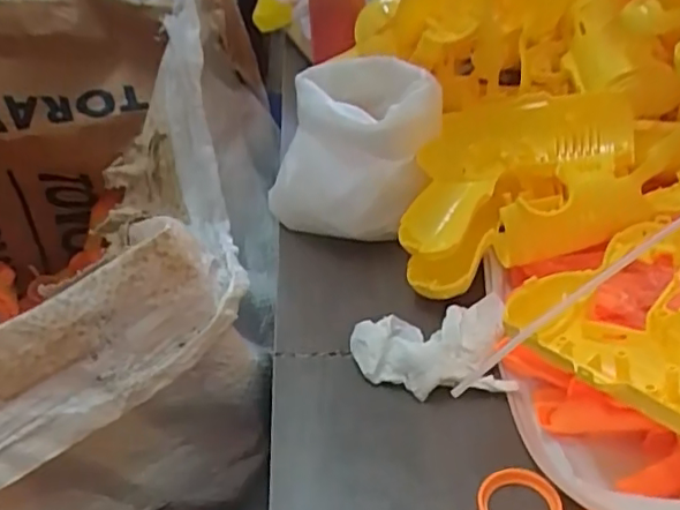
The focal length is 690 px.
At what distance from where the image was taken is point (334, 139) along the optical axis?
437 millimetres

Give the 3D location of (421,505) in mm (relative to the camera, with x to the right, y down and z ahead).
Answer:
(36, 110, 302)

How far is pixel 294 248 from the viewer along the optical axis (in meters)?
0.486

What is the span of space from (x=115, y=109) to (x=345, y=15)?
228mm

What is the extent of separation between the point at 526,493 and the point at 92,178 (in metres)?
0.516

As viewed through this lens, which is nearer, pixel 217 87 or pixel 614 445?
pixel 614 445

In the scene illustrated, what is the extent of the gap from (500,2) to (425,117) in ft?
0.558

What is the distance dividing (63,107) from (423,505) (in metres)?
0.493

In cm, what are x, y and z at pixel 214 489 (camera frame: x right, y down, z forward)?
(-7.2, 13.5, 39.5)

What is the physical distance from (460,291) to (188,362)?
158mm

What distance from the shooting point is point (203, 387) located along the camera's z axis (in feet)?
1.249

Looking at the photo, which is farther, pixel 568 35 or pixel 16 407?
pixel 568 35

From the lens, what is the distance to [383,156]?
0.431 meters

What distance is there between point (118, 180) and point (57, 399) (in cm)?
22.6

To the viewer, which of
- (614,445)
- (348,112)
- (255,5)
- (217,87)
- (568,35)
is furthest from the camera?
(255,5)

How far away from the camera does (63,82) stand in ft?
1.985

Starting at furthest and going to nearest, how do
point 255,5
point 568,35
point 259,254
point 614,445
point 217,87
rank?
1. point 255,5
2. point 217,87
3. point 259,254
4. point 568,35
5. point 614,445

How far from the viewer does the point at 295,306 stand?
442 millimetres

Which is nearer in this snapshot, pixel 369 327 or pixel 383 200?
pixel 369 327

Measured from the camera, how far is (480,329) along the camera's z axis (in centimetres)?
37.3

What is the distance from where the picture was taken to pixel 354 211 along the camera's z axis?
455 mm

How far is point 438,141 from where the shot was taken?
0.443 metres

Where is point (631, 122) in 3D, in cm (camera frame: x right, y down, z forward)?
(18.4, -8.3, 43.5)
